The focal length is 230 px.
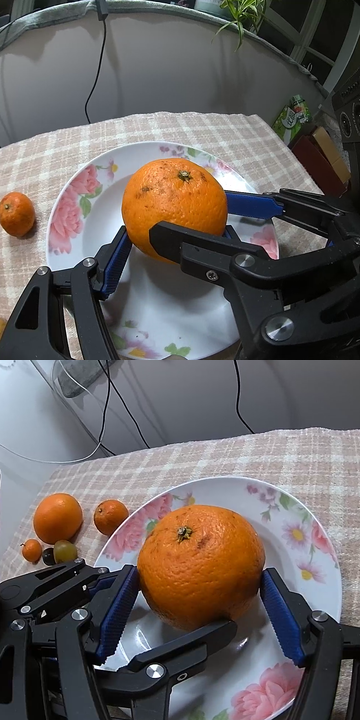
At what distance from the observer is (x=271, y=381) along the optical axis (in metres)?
0.27

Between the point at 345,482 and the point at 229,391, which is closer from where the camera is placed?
the point at 345,482

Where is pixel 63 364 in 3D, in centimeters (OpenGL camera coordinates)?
(-30.1, 41.4, -37.0)

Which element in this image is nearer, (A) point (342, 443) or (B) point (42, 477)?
(A) point (342, 443)

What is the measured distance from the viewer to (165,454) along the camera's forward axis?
0.28 m

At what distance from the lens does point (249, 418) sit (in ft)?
1.15

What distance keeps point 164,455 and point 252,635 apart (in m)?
0.24

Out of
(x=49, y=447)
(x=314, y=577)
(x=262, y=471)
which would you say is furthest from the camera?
(x=49, y=447)

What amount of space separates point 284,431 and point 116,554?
211 mm

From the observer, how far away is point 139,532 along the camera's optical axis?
0.19 meters

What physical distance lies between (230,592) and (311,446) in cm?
16.9

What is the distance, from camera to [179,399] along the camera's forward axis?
375 mm

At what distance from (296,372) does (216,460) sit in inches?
8.35

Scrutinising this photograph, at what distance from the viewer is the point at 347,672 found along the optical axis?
0.09m

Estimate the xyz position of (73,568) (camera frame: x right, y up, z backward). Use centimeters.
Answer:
(-7.7, -2.3, -14.9)

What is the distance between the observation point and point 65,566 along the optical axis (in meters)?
0.15

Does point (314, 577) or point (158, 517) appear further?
point (158, 517)

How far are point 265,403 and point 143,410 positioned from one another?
266mm

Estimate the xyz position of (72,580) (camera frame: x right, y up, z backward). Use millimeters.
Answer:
(-71, -28, -134)

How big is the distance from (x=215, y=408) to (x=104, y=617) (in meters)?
0.41

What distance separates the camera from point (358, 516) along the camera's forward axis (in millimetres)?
125

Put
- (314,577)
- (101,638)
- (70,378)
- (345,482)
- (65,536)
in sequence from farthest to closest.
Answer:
(70,378)
(65,536)
(345,482)
(314,577)
(101,638)

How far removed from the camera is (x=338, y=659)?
0.05 m
